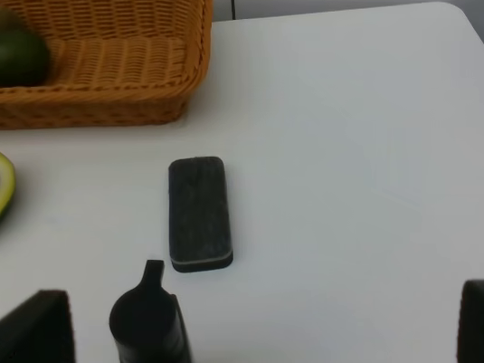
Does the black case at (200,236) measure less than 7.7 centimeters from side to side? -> yes
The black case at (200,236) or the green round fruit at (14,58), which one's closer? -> black case
